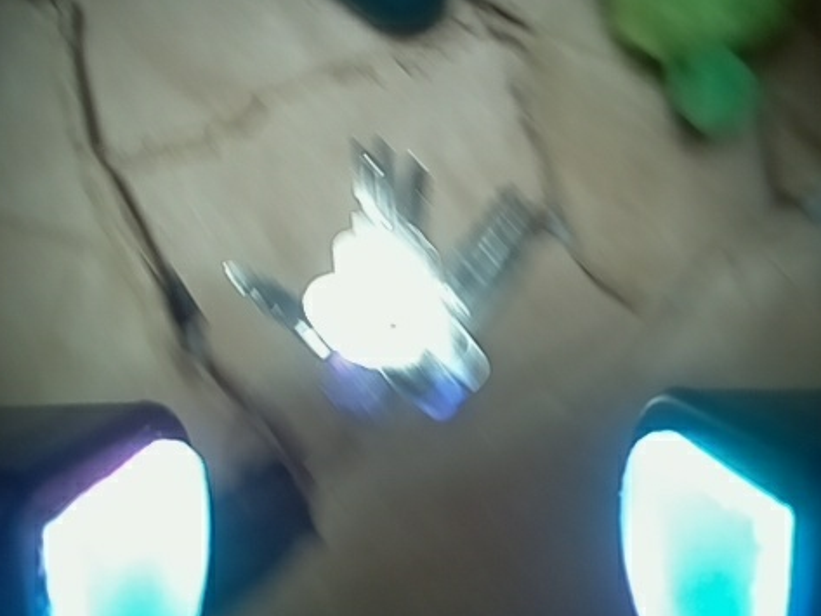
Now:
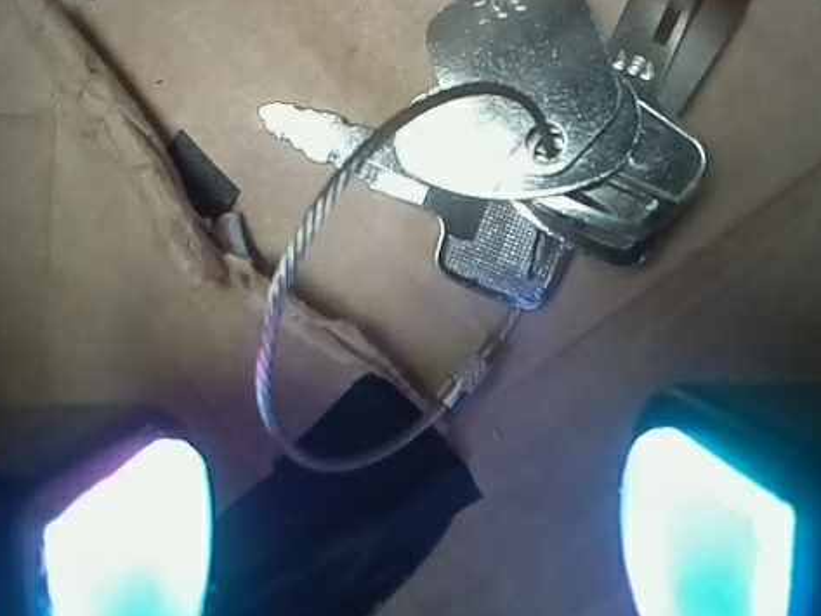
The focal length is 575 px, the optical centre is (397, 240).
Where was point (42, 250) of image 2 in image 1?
[52, 321]
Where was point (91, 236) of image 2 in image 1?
[92, 320]
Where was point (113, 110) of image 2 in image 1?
[131, 244]
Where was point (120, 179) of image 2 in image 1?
[124, 288]
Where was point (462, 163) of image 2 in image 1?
[341, 321]
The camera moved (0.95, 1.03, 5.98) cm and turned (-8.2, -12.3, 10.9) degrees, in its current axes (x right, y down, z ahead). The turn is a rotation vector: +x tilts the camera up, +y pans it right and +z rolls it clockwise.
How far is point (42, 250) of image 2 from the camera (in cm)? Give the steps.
In image 1: (52, 321)
Lens distortion: too large to triangulate
Estimated depth ~ 9.3 cm
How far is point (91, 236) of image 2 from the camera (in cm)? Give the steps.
In image 1: (92, 320)
Lens distortion: small
Without the rotation = (92, 320) rotated by (8.2, 12.3, -10.9) degrees = (249, 274)
Disparity in x = 249 - 91 = 158 px
Pixels from centre = 249 - 397 = -148 px
Depth = (focal length * move right - pixels from centre * move ahead) / disparity = (575 * 0.95 - (-148) * 5.98) / 158 = (546.25 - (-885.04)) / 158 = 1431.29 / 158 = 9.1 cm
